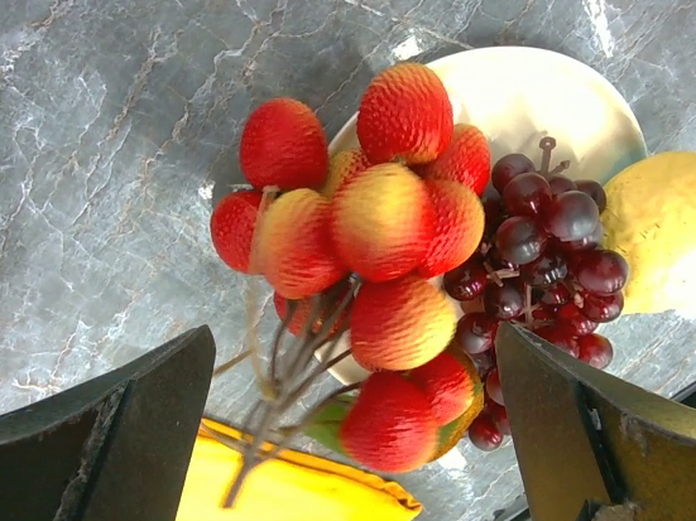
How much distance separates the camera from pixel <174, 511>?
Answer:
Around 5 inches.
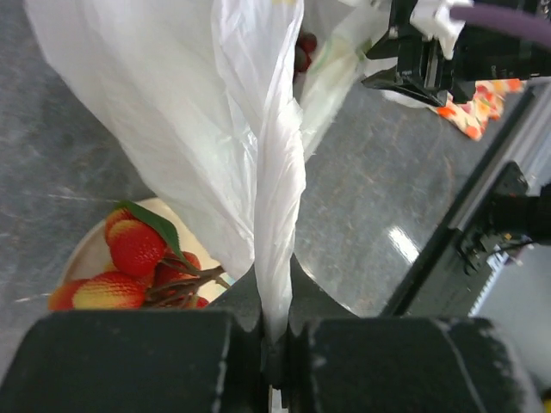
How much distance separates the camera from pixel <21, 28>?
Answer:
Around 11 inches.
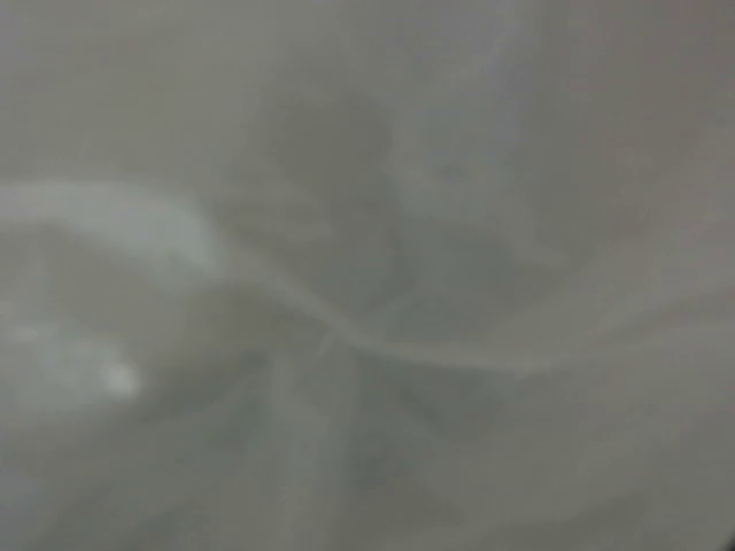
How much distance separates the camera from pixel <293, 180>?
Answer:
Around 6 inches.
